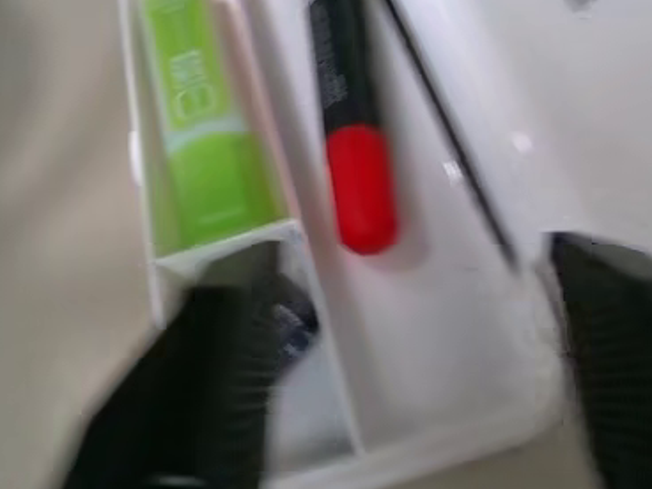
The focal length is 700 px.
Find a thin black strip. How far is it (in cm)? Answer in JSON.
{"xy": [504, 243], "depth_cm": 16.5}
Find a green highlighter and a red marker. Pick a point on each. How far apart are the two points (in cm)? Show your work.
Green highlighter: at (225, 194), depth ≈ 16.8 cm
Red marker: at (355, 146), depth ≈ 17.1 cm
Offset in the image plane ≈ 3.3 cm
Depth offset = 17.1 - 16.8 = 0.3 cm
Total distance = sqrt(offset in the image plane^2 + depth offset^2) = sqrt(3.3^2 + 0.3^2) = 3.3 cm
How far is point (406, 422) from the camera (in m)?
0.142
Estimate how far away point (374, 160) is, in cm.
17.0
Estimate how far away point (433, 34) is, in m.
0.196
